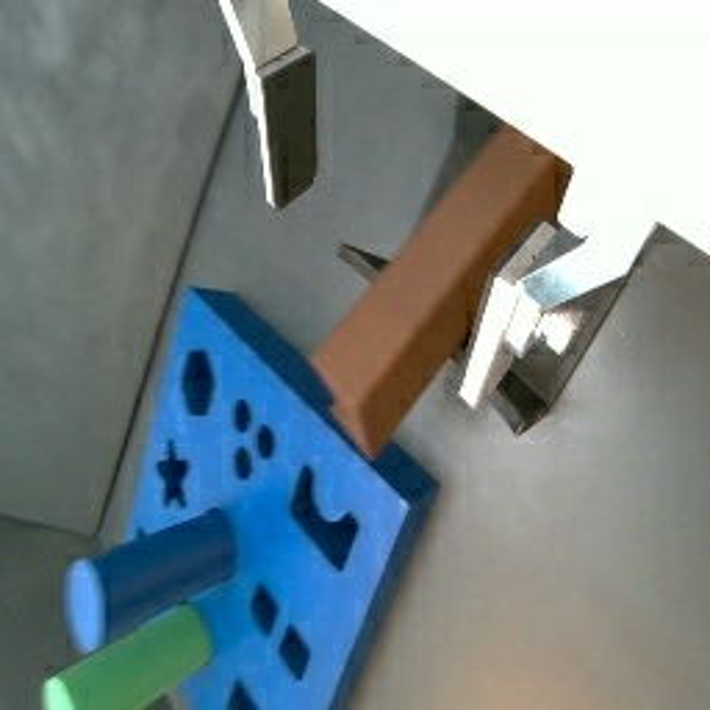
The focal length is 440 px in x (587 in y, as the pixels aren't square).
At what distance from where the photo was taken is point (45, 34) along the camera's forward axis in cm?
35.2

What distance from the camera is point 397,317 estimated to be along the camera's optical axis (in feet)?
0.592

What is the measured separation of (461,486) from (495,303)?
0.636 ft

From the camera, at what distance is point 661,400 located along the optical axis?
0.222 metres

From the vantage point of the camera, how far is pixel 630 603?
230mm

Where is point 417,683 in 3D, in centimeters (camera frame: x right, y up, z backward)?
(4.9, -16.9, -29.8)

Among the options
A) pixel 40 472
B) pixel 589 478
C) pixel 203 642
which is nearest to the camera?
pixel 589 478

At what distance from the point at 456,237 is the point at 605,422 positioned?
0.407ft

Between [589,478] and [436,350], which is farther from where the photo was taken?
[589,478]

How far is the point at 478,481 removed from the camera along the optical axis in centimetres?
27.5

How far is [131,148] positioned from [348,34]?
209 mm

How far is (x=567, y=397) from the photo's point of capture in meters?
0.247

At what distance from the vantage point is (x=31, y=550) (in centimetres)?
49.1

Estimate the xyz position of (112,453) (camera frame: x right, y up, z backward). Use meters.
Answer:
(-0.269, -0.082, -0.495)

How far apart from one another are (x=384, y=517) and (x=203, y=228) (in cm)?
28.3

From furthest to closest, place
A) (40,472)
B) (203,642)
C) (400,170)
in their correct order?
(40,472) > (203,642) > (400,170)

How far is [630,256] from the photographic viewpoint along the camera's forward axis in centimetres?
8.4

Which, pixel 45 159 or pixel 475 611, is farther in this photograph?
pixel 45 159

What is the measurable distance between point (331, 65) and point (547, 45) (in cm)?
30.5

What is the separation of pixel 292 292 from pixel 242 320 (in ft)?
0.145

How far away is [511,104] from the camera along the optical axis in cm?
7.6

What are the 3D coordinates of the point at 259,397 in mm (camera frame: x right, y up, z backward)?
(-63, -22, -312)

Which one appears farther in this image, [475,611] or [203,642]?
[203,642]
